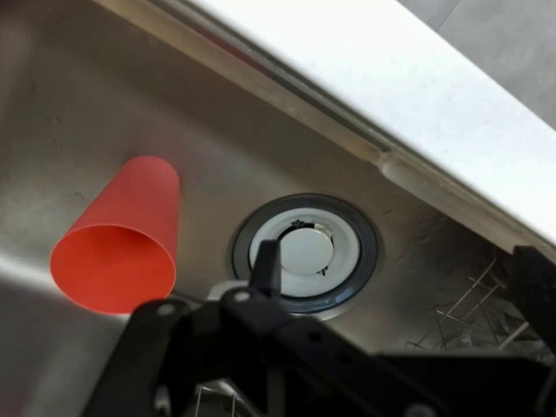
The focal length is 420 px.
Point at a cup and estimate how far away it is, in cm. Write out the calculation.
Position in the image: (148, 197)
Opposite edges: (89, 205), (175, 278)
Size in the image = √((175 − 89)² + (278 − 205)²) = 113 px
Real size ≈ 8.8 cm
Distance = focal length × real size ÷ size in the image = 420 × 8.8 ÷ 113 = 32.7 cm
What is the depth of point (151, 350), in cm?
9.2
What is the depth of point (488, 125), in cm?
24.6
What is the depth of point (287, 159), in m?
0.459
